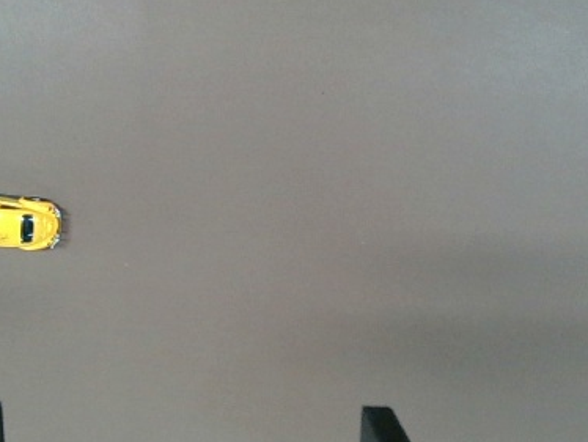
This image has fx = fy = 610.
How long would a straight line from the car at (x=0, y=221) to the spot at (x=418, y=158) be?
15 inches
How far back from the lens is the spot at (x=418, y=158)?
22 inches
Camera-to-car at (x=0, y=221) range?
20 inches
How far away does the spot at (x=571, y=161) sit from the point where this was shot?
22 inches
